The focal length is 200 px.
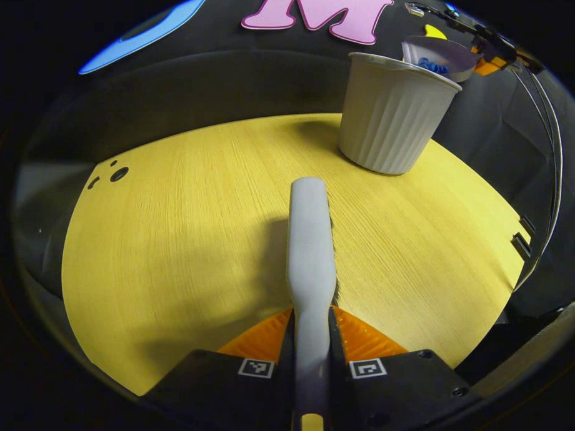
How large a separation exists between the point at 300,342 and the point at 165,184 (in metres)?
0.312

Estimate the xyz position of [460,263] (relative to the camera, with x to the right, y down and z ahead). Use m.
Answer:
(0.241, 0.076, 0.195)

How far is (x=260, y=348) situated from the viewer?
0.081 metres

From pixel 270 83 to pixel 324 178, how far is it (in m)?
0.293

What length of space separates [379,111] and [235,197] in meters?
0.244

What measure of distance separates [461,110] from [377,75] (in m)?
0.496

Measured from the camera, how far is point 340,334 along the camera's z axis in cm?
9.1

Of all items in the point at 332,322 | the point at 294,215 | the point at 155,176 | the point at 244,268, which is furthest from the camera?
the point at 155,176

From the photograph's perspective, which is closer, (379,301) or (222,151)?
(379,301)

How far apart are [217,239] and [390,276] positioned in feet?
0.664

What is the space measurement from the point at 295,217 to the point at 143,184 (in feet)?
0.980

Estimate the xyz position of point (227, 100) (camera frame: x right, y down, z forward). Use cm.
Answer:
(-14.1, -28.7, 36.1)

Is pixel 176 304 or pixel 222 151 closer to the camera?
pixel 176 304

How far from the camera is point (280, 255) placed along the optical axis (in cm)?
21.0

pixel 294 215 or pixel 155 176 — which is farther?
pixel 155 176

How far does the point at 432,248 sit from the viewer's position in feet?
0.700

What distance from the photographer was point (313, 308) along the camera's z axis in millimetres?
102

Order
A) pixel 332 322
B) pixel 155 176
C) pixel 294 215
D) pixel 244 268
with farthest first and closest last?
pixel 155 176
pixel 244 268
pixel 294 215
pixel 332 322

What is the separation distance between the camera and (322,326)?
0.310 ft

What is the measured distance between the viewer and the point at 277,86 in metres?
0.367

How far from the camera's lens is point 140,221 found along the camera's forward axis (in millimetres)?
229

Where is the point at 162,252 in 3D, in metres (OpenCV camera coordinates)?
(-0.151, 0.048, 0.202)

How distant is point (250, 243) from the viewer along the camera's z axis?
0.219m
